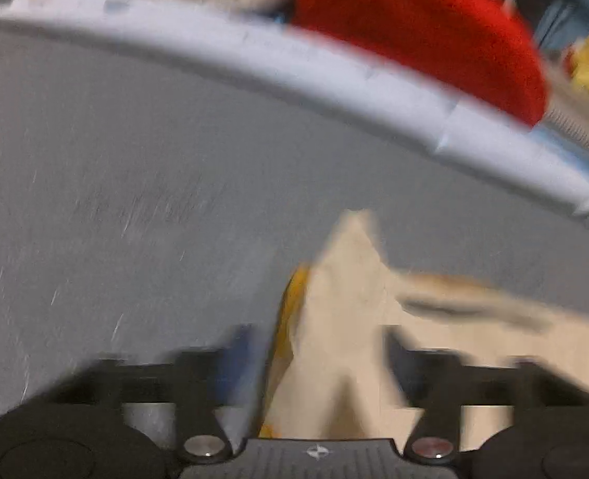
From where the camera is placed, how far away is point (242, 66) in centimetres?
51.9

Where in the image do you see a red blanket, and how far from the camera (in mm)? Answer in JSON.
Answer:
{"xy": [415, 16], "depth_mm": 597}

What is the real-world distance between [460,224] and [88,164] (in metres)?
0.432

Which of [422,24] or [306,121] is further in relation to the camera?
[422,24]

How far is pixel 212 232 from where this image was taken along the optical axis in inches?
13.29

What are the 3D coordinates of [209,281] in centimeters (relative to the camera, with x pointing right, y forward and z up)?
(-6.7, 30.4, -3.3)

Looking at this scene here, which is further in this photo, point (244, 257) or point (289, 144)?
point (289, 144)

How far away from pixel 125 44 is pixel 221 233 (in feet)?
1.239

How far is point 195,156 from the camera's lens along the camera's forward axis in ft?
1.296

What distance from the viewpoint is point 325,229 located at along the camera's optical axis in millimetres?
381

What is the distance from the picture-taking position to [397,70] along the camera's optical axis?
0.675 m

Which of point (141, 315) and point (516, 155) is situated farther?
point (516, 155)

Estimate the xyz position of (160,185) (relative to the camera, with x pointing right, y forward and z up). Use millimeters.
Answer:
(-128, 354, 50)

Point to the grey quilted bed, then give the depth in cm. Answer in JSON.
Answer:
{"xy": [72, 204], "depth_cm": 30.7}

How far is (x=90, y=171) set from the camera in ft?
1.111

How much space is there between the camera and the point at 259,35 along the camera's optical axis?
59.5 centimetres

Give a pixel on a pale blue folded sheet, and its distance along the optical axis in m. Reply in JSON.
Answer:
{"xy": [332, 84], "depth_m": 0.560}

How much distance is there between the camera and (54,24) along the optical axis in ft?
1.539

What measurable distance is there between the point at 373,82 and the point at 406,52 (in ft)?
0.457

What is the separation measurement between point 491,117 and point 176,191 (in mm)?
654
